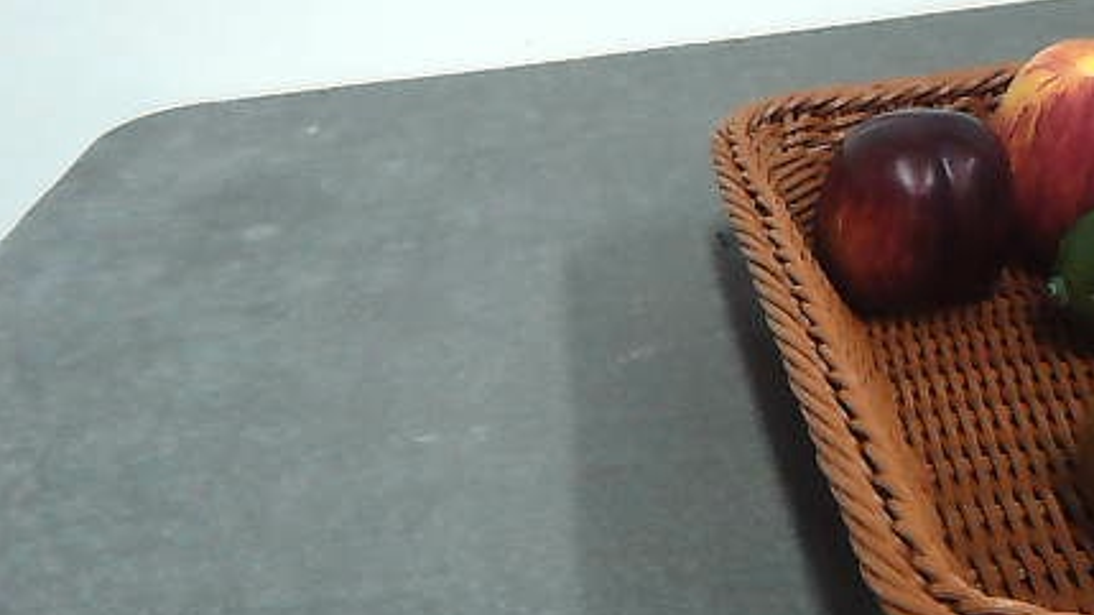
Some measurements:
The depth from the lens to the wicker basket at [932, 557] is 211 mm.
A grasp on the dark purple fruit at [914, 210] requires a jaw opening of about 60 mm.
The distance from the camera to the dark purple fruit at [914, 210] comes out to 355 mm.
